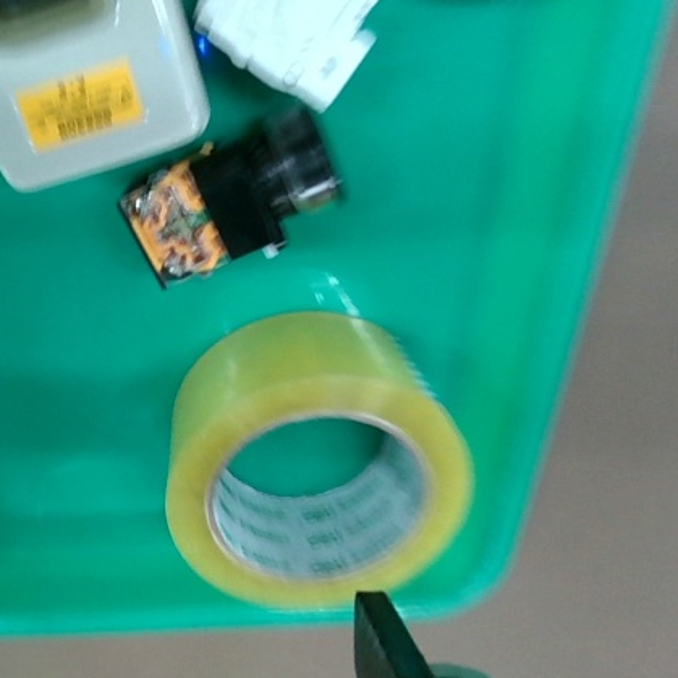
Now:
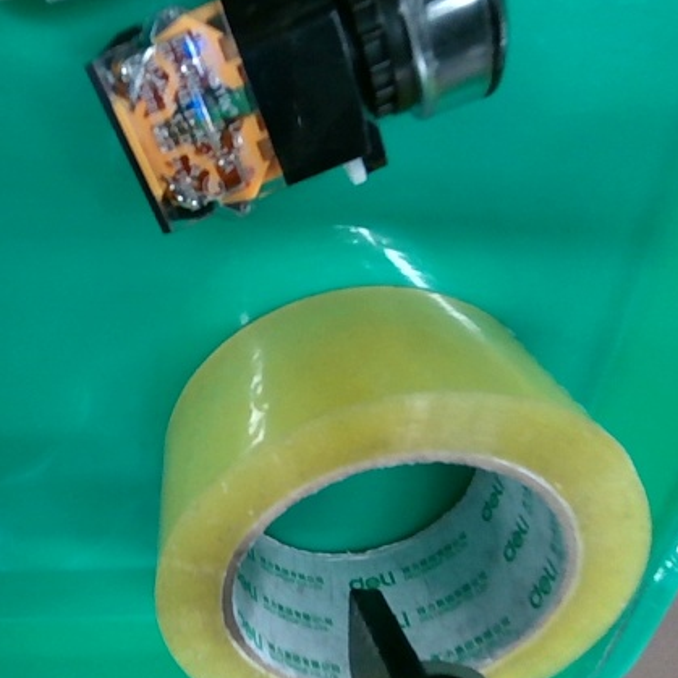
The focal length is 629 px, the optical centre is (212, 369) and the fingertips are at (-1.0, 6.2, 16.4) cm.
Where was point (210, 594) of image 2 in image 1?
[199, 505]
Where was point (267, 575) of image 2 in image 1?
[243, 507]
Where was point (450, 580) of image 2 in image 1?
[368, 507]
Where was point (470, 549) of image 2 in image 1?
[382, 486]
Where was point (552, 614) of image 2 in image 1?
[421, 518]
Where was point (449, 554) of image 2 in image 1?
[369, 491]
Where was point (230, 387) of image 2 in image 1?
[208, 377]
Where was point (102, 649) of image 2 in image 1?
[136, 568]
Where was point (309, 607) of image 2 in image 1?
[273, 529]
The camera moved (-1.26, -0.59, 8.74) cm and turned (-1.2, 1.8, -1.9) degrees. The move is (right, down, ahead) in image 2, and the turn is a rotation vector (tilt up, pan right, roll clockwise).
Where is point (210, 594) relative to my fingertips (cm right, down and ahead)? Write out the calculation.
Match in image 1: (199, 505)
Lens distortion: small
With the camera's turn undone = (199, 505) rotated by (1.2, -1.8, 1.9) degrees = (175, 491)
Parallax in y = 491 - 594 = -103 px
Pixels from centre = 491 - 369 = 122 px
Depth = (focal length * move down - pixels from centre * move ahead) / parallax = (629 * (-0.59) - 122 * 8.74) / (-103) = (-371.11 - 1066.28) / (-103) = -1437.39 / (-103) = 14.0 cm
Right of the camera = (x - centre x) * depth / focal length = (210 - 212) * 14.0 / 629 = 0.0 cm
Down from the camera = (y - centre y) * depth / focal length = (594 - 369) * 14.0 / 629 = 5.0 cm
From the fingertips = (right, down, depth) - fingertips = (0.0, 5.0, 14.0) - (-1.0, 6.2, 16.4) = (1.0, -1.2, -2.4) cm
Between the fingers? maybe
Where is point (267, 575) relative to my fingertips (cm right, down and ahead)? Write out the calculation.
Match in image 1: (243, 507)
Lens distortion: small
With the camera's turn undone = (243, 507) rotated by (1.2, -1.8, 1.9) degrees = (219, 494)
Parallax in y = 494 - 575 = -81 px
Pixels from centre = 494 - 369 = 125 px
Depth = (focal length * move down - pixels from centre * move ahead) / parallax = (629 * (-0.59) - 125 * 8.74) / (-81) = (-371.11 - 1092.5) / (-81) = -1463.61 / (-81) = 18.1 cm
Right of the camera = (x - centre x) * depth / focal length = (267 - 212) * 18.1 / 629 = 1.6 cm
Down from the camera = (y - centre y) * depth / focal length = (575 - 369) * 18.1 / 629 = 5.9 cm
From the fingertips = (right, down, depth) - fingertips = (1.6, 5.9, 18.1) - (-1.0, 6.2, 16.4) = (2.6, -0.3, 1.7) cm
Between the fingers? no
